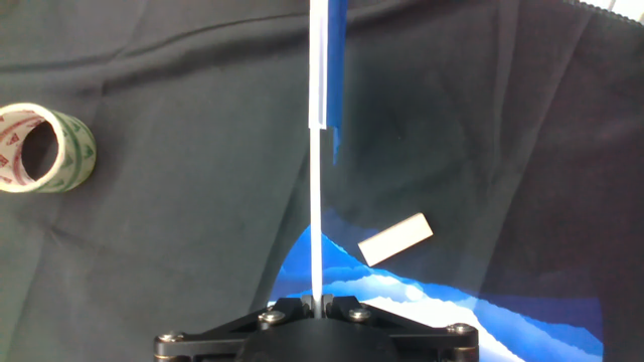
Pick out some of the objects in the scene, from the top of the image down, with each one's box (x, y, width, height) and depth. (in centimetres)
tape roll: [0, 104, 97, 89]; 44.0 cm
wooden block: [358, 213, 75, 53]; 47.2 cm

